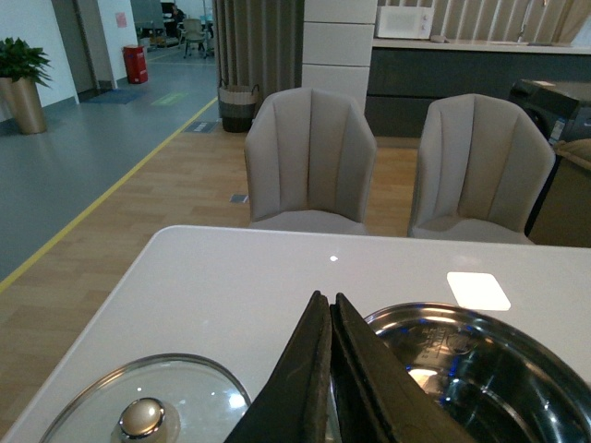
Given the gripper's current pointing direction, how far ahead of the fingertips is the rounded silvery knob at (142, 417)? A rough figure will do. 15 cm or so.
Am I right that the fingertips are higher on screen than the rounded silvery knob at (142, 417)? Yes.
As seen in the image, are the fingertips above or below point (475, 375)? In the image, the fingertips are above point (475, 375).
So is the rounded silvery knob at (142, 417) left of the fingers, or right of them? Left for the rounded silvery knob at (142, 417).
